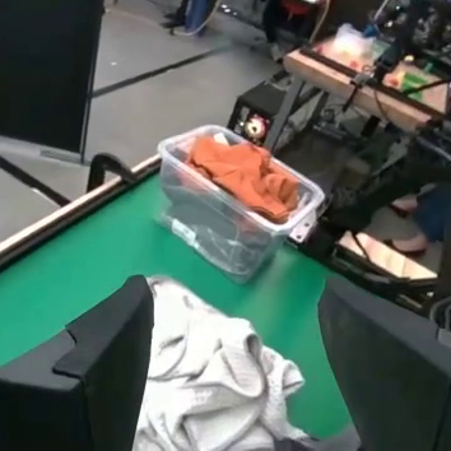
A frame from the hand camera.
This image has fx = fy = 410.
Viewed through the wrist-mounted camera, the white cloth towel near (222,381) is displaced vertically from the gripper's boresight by 26.6 cm down.
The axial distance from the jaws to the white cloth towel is 27.7 cm.
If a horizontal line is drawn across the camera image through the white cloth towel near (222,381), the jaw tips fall above it.
